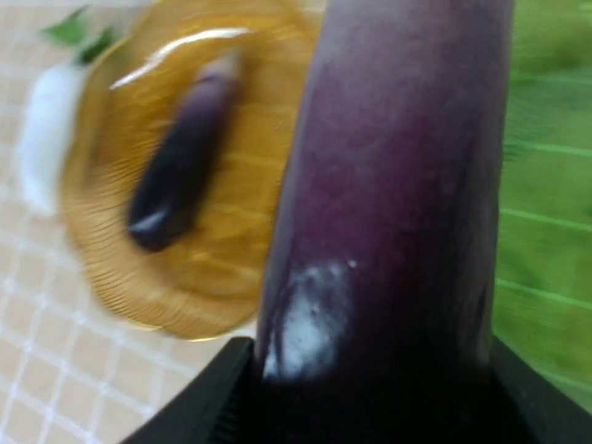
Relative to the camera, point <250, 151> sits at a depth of 0.415 m.
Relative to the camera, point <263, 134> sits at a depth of 0.409 m.
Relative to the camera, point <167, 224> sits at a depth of 0.400 m.
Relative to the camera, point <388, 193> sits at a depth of 0.082 m.
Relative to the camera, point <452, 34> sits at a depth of 0.083 m.
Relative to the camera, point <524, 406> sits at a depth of 0.082 m.
